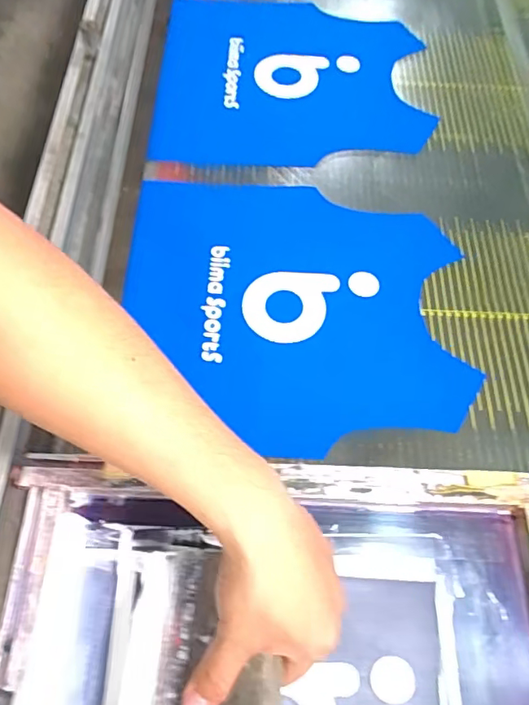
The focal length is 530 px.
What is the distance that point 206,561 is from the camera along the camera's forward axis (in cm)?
38.8

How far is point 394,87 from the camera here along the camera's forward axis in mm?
803

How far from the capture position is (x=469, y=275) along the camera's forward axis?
2.113 feet

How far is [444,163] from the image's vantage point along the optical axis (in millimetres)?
722

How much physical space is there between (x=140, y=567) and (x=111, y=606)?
3.8 cm

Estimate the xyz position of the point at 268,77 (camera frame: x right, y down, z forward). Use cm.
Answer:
(0.6, -41.5, 79.7)

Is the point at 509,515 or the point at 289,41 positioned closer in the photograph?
the point at 509,515

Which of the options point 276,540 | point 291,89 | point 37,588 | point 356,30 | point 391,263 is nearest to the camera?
point 276,540

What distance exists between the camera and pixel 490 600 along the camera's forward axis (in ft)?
1.549

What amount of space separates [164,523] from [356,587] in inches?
7.22

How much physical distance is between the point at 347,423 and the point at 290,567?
0.253 m

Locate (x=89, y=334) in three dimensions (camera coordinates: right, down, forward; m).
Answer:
(-0.088, -0.009, 0.264)

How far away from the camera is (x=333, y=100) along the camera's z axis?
2.699ft

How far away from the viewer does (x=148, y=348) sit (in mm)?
297

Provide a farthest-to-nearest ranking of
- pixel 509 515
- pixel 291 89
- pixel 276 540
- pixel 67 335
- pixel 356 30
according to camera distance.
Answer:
pixel 356 30, pixel 291 89, pixel 509 515, pixel 276 540, pixel 67 335

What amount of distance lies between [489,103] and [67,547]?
837mm

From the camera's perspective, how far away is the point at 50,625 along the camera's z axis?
0.443 metres

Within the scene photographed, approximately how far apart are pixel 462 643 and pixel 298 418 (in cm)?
24.6

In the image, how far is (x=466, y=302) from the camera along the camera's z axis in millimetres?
624

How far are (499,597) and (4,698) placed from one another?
1.369ft

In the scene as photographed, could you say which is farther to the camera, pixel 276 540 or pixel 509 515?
pixel 509 515

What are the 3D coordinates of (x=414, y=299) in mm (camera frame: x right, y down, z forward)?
(175, -61, 615)

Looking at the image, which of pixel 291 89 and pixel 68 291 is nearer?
pixel 68 291
